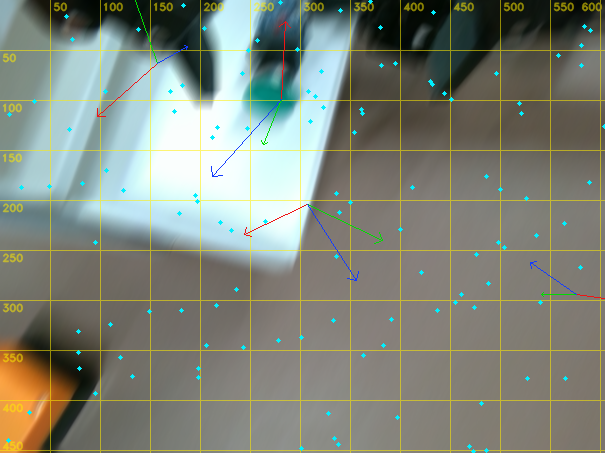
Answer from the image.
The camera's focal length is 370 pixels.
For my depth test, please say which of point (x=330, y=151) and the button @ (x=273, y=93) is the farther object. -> point (x=330, y=151)
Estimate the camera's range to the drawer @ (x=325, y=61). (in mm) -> approx. 264 mm
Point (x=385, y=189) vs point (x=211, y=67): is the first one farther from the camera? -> yes
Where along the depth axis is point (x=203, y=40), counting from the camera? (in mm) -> approx. 128 mm
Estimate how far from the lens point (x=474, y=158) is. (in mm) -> approx. 350 mm
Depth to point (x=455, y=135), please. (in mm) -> approx. 356 mm
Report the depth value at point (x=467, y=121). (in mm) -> approx. 357 mm
